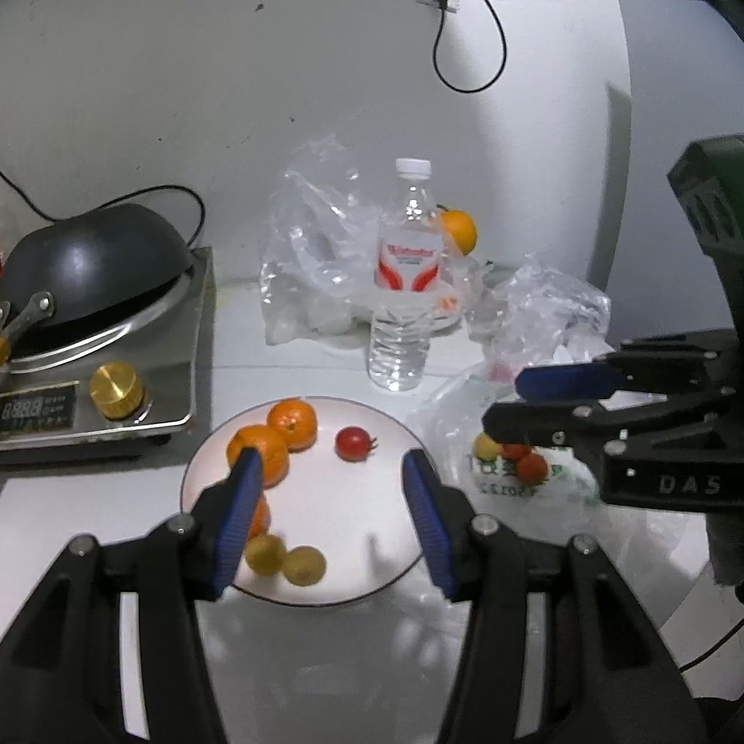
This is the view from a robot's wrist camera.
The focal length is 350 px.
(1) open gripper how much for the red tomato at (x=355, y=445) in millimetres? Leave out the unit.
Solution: 31
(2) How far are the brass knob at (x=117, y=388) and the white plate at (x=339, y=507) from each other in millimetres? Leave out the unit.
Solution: 176
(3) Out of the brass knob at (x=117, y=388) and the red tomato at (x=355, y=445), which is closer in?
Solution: brass knob
